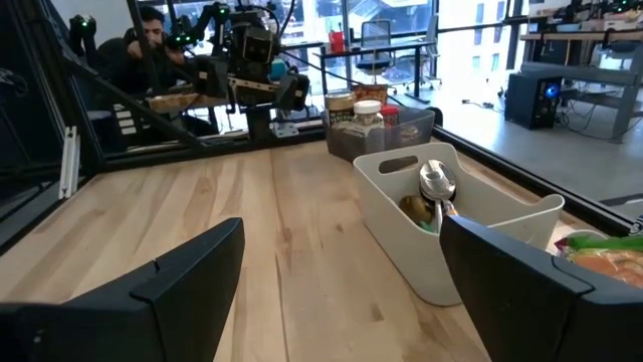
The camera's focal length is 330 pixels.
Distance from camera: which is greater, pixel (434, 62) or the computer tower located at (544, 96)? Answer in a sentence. Checking pixel (434, 62) against the computer tower located at (544, 96), the farther from the camera turns out to be pixel (434, 62).
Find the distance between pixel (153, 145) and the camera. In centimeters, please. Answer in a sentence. From the lens, pixel (153, 145) is about 79.6 cm away.
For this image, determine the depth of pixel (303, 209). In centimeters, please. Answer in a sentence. Looking through the camera, pixel (303, 209) is about 47.5 cm away.
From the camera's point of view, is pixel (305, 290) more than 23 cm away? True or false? true
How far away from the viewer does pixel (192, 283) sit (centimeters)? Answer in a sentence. Pixel (192, 283) sits 7.1 cm from the camera.
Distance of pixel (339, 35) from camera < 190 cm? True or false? false
